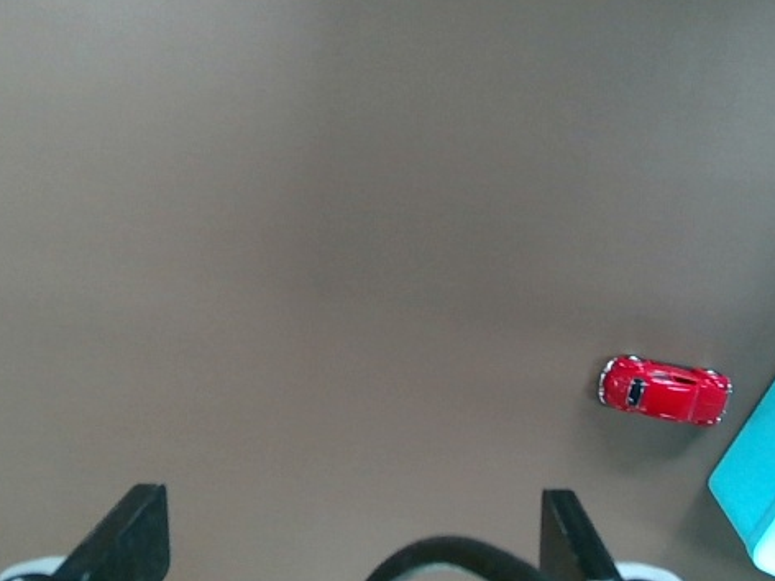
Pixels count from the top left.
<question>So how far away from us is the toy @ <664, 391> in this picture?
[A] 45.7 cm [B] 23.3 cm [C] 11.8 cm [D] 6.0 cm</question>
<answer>A</answer>
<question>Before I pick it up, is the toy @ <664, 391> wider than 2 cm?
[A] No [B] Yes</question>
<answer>B</answer>
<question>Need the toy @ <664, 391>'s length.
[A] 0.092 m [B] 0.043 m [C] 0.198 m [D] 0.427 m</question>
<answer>A</answer>
